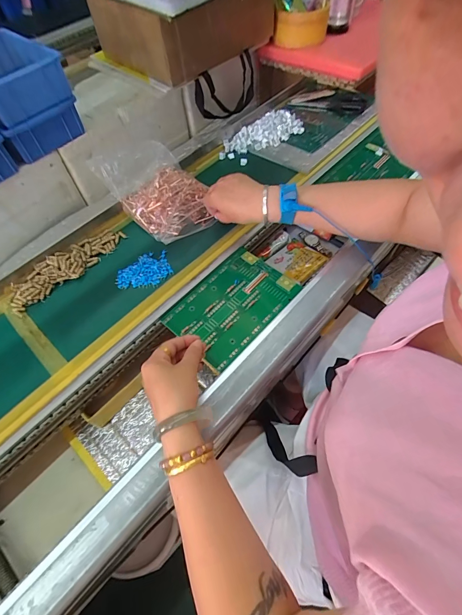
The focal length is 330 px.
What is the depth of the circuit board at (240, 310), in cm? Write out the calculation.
Edge pixels: (292, 279), (209, 366)
True span ~ 17.7 cm
Apparent span = sqrt((292 - 209)**2 + (366 - 279)**2) = 120 px
Distance = focal length * true span / apparent span = 330 * 17.7 / 120 = 48.7 cm
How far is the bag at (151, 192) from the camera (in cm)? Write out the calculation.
Edge pixels: (115, 149), (198, 231)
True span ~ 19.7 cm
Apparent span = sqrt((198 - 115)**2 + (231 - 149)**2) = 117 px
Distance = focal length * true span / apparent span = 330 * 19.7 / 117 = 55.6 cm
